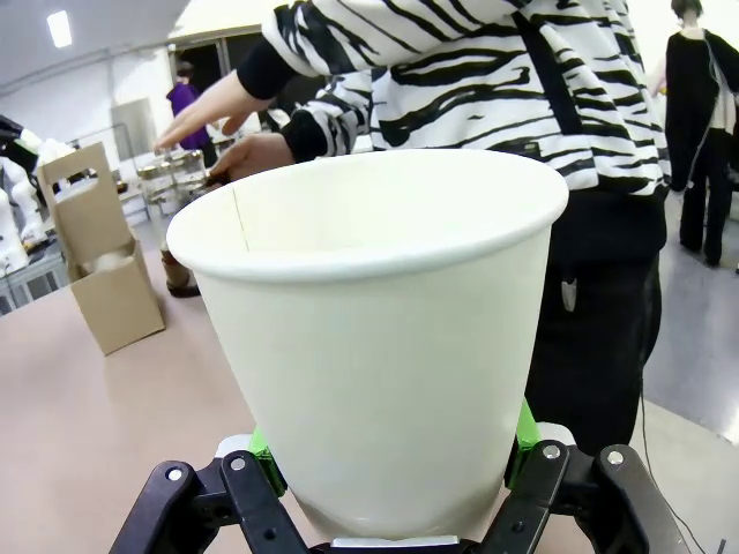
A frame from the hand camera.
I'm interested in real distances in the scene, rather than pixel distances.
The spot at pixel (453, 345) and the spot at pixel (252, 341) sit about 34 millimeters from each other.
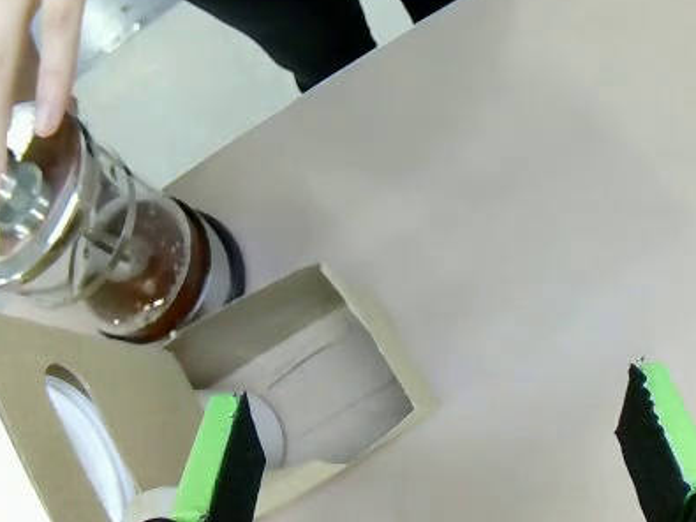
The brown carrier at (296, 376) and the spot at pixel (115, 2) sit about 1747 millimeters from each other.
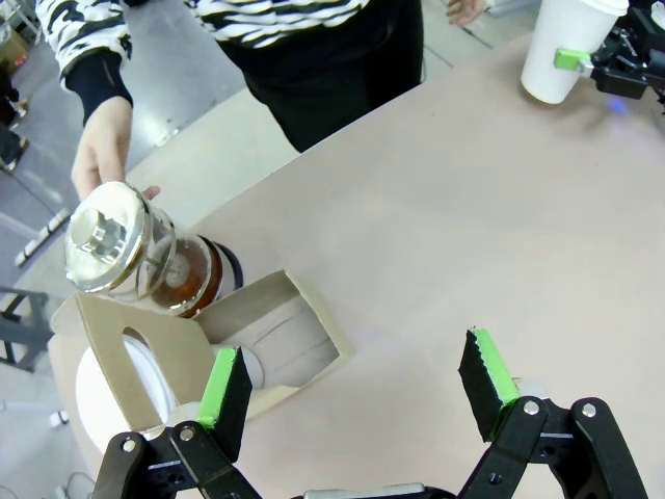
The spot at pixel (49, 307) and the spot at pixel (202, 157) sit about 1107 millimeters from each other.
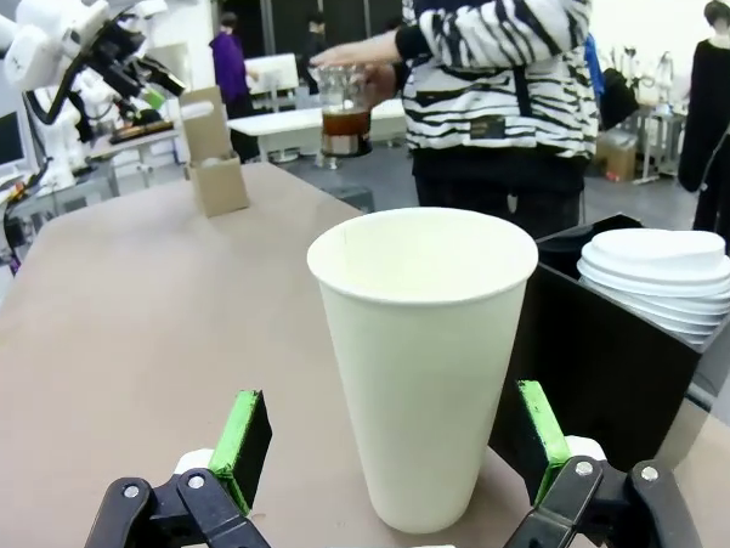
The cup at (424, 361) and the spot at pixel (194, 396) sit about 255 millimeters from each other.
